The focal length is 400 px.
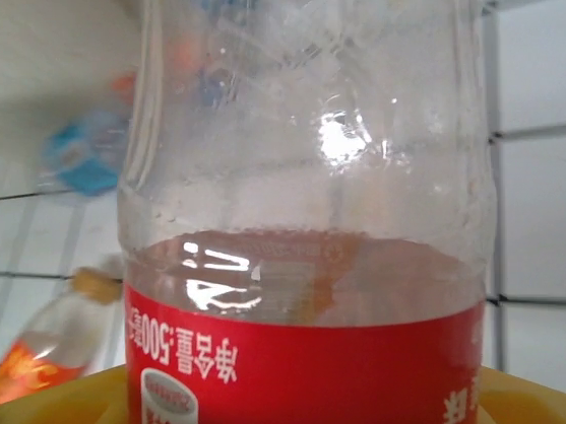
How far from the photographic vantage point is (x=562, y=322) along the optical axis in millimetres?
202

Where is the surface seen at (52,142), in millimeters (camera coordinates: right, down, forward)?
(-211, -64, 365)

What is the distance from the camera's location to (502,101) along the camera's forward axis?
254 millimetres

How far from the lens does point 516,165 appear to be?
23.7 centimetres

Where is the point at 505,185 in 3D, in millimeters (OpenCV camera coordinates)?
(131, -16, 237)

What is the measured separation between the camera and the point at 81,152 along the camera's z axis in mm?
350

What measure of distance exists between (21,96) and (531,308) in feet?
1.39

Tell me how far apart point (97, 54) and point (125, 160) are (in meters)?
0.12

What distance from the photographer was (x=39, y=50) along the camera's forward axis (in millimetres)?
350

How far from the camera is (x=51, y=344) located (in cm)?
31.7

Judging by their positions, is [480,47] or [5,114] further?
[5,114]

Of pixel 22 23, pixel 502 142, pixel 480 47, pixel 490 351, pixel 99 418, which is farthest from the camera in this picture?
pixel 22 23

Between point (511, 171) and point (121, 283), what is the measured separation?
1.061 feet

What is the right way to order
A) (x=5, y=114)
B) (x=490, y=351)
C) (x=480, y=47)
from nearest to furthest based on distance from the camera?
1. (x=490, y=351)
2. (x=480, y=47)
3. (x=5, y=114)

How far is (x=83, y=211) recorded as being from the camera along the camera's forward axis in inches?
16.77

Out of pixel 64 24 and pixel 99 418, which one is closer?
pixel 99 418

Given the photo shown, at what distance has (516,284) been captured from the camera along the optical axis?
217mm

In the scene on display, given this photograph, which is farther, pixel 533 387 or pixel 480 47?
pixel 480 47

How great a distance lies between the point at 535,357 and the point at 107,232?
36.5 cm

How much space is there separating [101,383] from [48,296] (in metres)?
0.40

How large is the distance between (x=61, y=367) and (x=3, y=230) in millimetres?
269

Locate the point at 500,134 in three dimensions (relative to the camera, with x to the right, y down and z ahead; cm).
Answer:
(13.3, -4.8, 24.8)

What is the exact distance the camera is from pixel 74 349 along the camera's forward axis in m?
0.33
